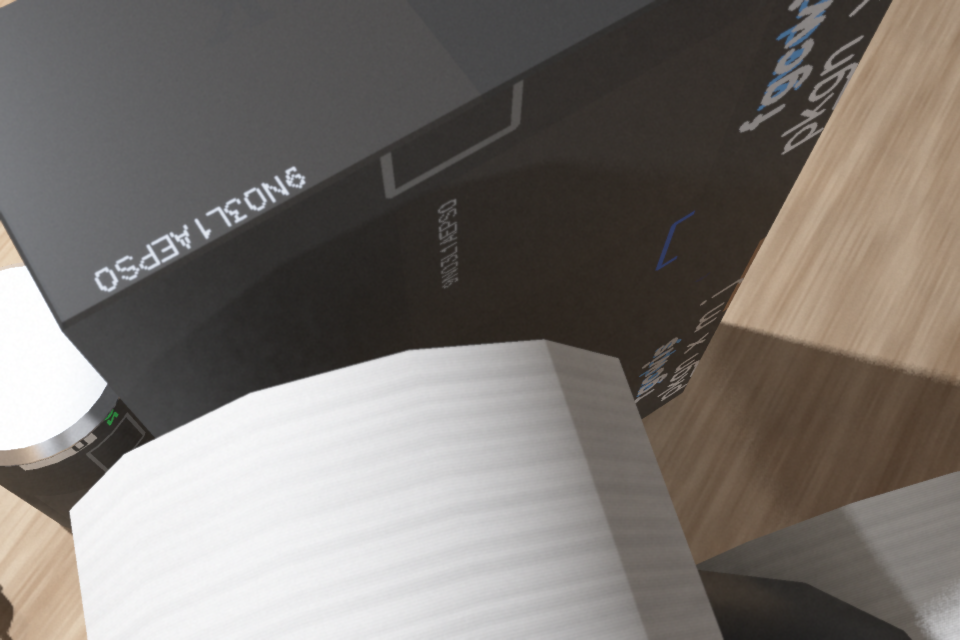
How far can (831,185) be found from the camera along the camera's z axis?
51.2 cm

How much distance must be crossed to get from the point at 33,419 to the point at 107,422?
23 millimetres

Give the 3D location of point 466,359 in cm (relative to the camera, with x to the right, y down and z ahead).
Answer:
(-0.2, 0.6, 15.9)

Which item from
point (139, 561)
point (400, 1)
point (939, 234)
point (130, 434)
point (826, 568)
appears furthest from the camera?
point (939, 234)

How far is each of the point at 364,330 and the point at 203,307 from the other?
1.92 inches

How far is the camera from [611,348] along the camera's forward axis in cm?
33.6

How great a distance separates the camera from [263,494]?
147 mm

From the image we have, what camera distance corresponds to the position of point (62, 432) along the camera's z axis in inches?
13.55

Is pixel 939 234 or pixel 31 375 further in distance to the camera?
pixel 939 234

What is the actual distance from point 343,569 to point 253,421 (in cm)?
2.5

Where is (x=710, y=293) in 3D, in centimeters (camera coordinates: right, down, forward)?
(7.6, -0.9, 35.3)

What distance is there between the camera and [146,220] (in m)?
0.158

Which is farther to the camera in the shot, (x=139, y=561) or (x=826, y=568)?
(x=826, y=568)

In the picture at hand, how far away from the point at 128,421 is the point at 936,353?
344 mm

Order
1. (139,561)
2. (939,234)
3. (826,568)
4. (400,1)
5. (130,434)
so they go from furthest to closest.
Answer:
(939,234)
(130,434)
(826,568)
(400,1)
(139,561)

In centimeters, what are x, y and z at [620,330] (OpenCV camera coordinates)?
(4.3, 0.3, 32.5)

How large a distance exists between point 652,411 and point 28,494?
0.822ft

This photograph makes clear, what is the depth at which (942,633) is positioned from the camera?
0.212 m

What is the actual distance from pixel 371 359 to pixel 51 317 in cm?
18.0

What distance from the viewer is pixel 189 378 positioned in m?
0.186

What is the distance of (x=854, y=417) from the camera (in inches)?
18.29

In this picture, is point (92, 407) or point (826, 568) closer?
point (826, 568)

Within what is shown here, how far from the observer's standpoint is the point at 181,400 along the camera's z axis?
0.191 m
